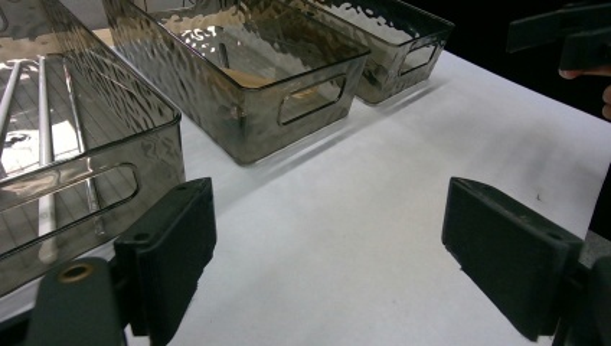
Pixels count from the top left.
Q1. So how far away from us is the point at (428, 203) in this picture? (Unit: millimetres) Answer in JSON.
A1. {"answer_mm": 278}

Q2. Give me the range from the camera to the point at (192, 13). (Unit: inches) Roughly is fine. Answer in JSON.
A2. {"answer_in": 16}

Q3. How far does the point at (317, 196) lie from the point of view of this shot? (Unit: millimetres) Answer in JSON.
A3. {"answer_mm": 261}

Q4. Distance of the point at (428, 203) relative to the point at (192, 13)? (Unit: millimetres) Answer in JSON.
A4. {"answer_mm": 384}

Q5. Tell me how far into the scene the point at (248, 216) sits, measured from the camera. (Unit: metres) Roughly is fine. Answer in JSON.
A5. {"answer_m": 0.24}

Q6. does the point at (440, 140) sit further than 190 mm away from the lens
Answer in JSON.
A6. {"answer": true}

